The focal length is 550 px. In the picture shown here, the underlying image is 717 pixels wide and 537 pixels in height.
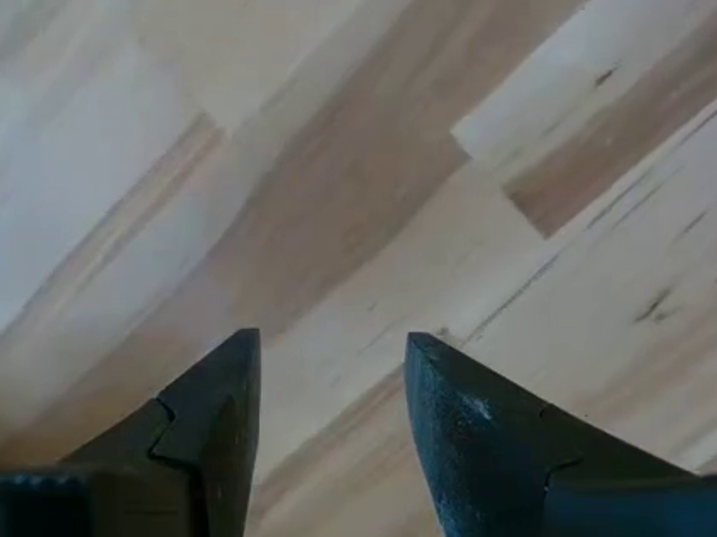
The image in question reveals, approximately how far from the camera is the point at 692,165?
0.556 ft

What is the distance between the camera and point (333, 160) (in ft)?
0.549

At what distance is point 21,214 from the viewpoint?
0.168 m

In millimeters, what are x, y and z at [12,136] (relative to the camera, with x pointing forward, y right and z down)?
(163, -111, -43)

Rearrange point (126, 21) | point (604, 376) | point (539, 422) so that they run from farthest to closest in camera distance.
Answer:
point (604, 376), point (126, 21), point (539, 422)

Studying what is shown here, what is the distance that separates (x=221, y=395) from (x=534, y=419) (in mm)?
42

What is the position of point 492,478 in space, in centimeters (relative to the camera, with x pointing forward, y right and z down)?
(7.4, 1.7, 2.7)

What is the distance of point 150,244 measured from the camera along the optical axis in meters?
0.171

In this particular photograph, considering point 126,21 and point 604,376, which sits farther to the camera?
point 604,376

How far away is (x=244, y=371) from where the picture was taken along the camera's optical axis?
0.276ft

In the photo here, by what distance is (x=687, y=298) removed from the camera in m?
0.177

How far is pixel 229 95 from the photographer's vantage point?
16.3 centimetres

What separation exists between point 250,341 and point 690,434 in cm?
15.6

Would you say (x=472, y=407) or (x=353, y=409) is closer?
(x=472, y=407)

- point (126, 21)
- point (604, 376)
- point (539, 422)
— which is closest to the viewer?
point (539, 422)

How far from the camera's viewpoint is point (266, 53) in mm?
161

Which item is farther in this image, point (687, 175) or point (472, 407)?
point (687, 175)

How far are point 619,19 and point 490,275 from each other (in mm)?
80

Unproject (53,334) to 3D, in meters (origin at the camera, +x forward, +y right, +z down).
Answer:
(0.177, -0.105, 0.023)

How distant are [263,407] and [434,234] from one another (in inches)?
3.15

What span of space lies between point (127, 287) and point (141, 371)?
0.098 feet

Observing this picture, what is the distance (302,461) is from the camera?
18.7cm

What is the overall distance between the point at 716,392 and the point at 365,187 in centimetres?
12.6
